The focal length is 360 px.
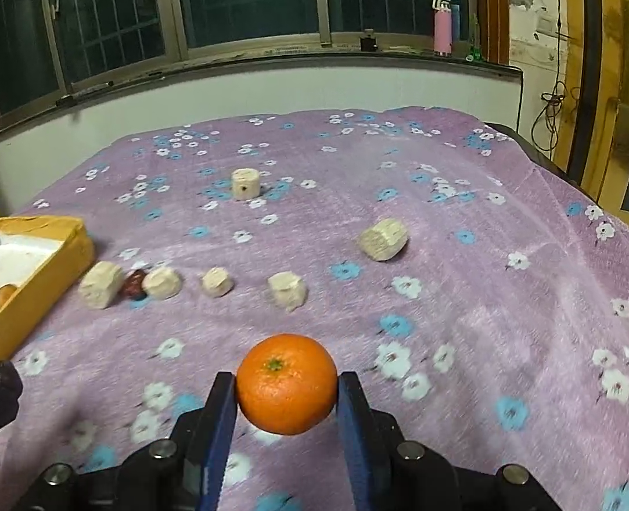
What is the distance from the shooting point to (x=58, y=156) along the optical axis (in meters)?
1.37

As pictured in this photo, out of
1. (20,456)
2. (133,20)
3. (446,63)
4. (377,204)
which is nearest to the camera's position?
(20,456)

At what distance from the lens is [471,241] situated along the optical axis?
0.30 metres

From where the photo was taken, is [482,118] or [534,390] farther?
[482,118]

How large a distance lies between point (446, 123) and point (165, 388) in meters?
0.62

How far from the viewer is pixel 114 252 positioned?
1.053 ft

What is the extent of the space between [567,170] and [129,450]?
1.60 metres

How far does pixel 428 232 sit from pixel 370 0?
4.487 feet

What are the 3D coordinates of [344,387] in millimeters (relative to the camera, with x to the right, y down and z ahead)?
(9, 38, 100)

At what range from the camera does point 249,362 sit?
106 mm

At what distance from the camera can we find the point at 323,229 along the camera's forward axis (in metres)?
0.33

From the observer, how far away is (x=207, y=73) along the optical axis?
3.941 feet

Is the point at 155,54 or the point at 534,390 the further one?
the point at 155,54

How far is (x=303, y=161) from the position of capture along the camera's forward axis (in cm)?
47.9

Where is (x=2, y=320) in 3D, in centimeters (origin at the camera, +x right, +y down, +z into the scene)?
(-24.2, 4.4, 19.6)

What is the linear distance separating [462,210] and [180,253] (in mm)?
274

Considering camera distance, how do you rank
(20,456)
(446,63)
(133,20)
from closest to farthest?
1. (20,456)
2. (446,63)
3. (133,20)

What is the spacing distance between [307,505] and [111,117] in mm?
1611

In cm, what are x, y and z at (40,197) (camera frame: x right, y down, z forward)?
(-46.7, -11.6, 48.1)

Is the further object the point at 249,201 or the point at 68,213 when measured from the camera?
the point at 68,213

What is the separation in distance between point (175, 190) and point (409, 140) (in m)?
0.34

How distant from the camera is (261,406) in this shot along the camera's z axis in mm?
97

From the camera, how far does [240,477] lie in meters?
0.15
